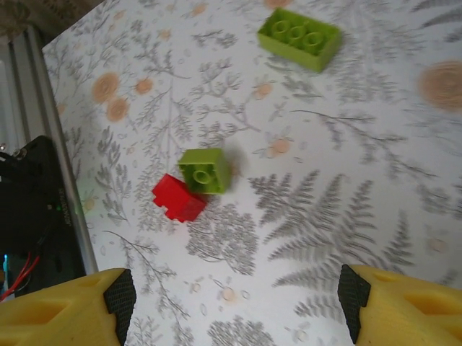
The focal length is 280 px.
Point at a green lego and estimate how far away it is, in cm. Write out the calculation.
Location: (304, 40)
Edges: (265, 22), (335, 53)
Span in pixels = √((335 - 265)² + (53 - 22)²) = 77 px
Actual span ≈ 6.7 cm
Distance = focal length · actual span / span in pixels = 280 · 6.7 / 77 = 24.4 cm
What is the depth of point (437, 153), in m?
0.19
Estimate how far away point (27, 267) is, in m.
0.26
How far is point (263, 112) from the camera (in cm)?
24.6
